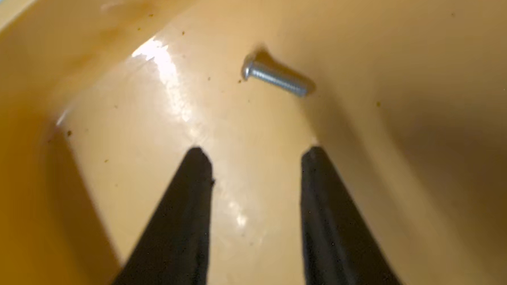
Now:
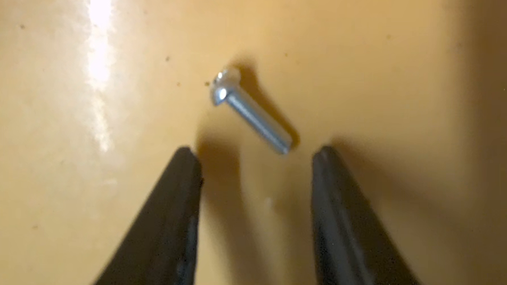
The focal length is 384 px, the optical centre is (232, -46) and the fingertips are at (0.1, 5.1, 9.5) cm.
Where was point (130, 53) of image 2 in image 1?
[186, 87]
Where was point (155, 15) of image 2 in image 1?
[190, 54]
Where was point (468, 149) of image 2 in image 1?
[421, 30]
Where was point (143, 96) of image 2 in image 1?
[204, 111]
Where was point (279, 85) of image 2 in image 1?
[283, 53]
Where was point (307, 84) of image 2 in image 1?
[298, 47]
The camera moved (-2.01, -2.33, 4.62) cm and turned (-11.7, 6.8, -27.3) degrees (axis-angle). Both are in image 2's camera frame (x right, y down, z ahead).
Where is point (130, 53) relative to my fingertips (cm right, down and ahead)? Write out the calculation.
Match in image 1: (186, 87)
Lens distortion: small
Corrected for the turn = (186, 87) rotated by (11.7, -6.8, 27.3) degrees = (106, -36)
Shift in y = -36 - 53 = -89 px
Pixels from centre = -36 - (-46) = 10 px
Depth = (focal length × move down - pixels from centre × move ahead) / shift = (384 × (-2.33) - 10 × 4.62) / (-89) = (-894.72 - 46.2) / (-89) = -940.92 / (-89) = 10.6 cm
Right of the camera = (x - centre x) × depth / focal length = (130 - 232) × 10.6 / 384 = -2.8 cm
Down from the camera = (y - centre y) × depth / focal length = (53 - (-46)) × 10.6 / 384 = 2.7 cm
From the fingertips = (right, down, depth) - fingertips = (-2.8, 2.7, 10.6) - (0.1, 5.1, 9.5) = (-2.9, -2.4, 1.1) cm
Is that point where the fingertips would close? no
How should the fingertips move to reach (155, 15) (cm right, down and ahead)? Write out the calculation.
Match in image 1: (190, 54)
Lens distortion: small
Corrected for the turn = (190, 54) rotated by (11.7, -6.8, 27.3) degrees = (123, -63)
Shift in y = -63 - 15 = -78 px
Pixels from centre = -63 - (-46) = -17 px
Depth = (focal length × move down - pixels from centre × move ahead) / shift = (384 × (-2.33) - (-17) × 4.62) / (-78) = (-894.72 - (-78.54)) / (-78) = -816.18 / (-78) = 10.5 cm
Right of the camera = (x - centre x) × depth / focal length = (155 - 232) × 10.5 / 384 = -2.1 cm
Down from the camera = (y - centre y) × depth / focal length = (15 - (-46)) × 10.5 / 384 = 1.7 cm
From the fingertips = (right, down, depth) - fingertips = (-2.1, 1.7, 10.5) - (0.1, 5.1, 9.5) = (-2.2, -3.4, 1.0) cm
Is that point where the fingertips would close? no
